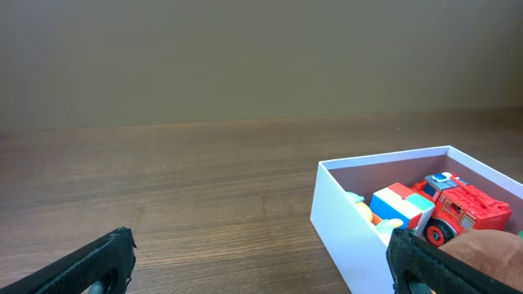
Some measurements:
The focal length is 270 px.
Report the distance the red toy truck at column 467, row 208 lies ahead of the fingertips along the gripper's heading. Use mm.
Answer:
148mm.
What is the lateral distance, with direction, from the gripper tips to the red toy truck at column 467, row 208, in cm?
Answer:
21.5cm right.
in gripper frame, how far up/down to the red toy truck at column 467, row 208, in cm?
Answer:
10.5cm down.
